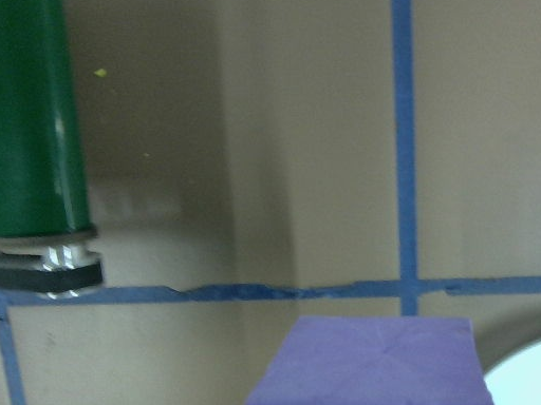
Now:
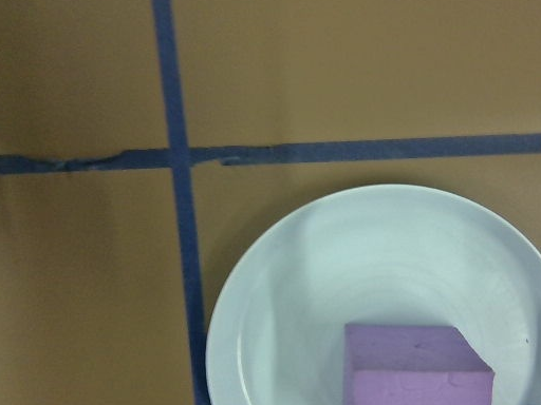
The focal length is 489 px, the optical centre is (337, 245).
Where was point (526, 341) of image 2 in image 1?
out of view
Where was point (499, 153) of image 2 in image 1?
out of view
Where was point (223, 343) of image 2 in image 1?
out of view
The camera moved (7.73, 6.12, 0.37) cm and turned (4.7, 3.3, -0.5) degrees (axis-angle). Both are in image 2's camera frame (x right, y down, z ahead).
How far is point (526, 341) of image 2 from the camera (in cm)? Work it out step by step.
Same point in image 1: out of view, so can't triangulate
Estimated depth ≈ 26.2 cm
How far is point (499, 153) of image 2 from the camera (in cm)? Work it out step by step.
Same point in image 1: out of view, so can't triangulate
Estimated depth ≈ 25.2 cm
